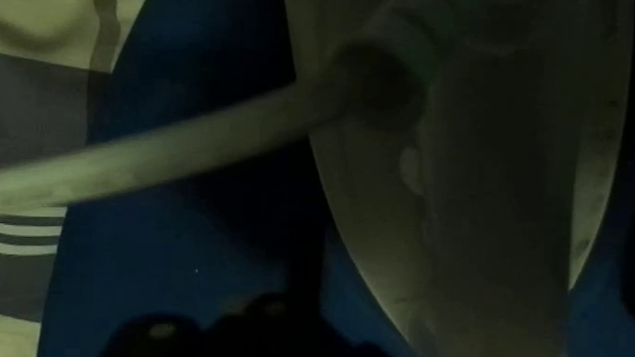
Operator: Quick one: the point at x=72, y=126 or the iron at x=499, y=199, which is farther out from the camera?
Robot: The point at x=72, y=126 sits farther back.
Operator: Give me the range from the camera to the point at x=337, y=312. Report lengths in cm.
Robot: Estimated at 31.4 cm.
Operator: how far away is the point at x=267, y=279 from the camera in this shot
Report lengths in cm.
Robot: Estimated at 31.2 cm.
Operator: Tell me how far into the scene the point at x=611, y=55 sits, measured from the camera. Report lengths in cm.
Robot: About 21.1 cm from the camera.
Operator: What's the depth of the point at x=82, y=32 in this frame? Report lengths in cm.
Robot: Around 28.4 cm.
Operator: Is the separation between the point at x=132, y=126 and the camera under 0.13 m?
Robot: nope
